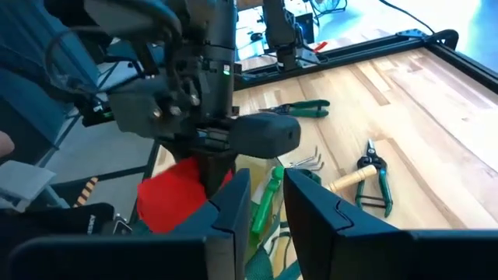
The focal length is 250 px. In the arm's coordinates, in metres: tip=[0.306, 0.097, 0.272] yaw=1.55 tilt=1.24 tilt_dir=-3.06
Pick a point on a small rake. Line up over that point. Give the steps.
Small rake: at (307, 160)
Going straight down, the gripper lands: below the picture
Error right in the picture ~ 0.025 m
Error up in the picture ~ 0.269 m
Picture right, in the arm's axes = (cos(yaw), sin(yaw)) = (cos(1.55), sin(1.55)) = (0.021, 1.000)
Picture up, in the arm's axes = (-sin(yaw), cos(yaw)) = (-1.000, 0.021)
Move = error right * picture right + error up * picture up = 0.025 * (0.021, 1.000) + 0.269 * (-1.000, 0.021) = (-0.268, 0.031) m
New position = tip + move = (0.306, 0.097) + (-0.268, 0.031) = (0.038, 0.128) m
Distance to move = sqrt((-0.268)**2 + 0.031**2) = 0.270 m
Already lined up (within 0.02 m)? 0.270 >= 0.02, so no
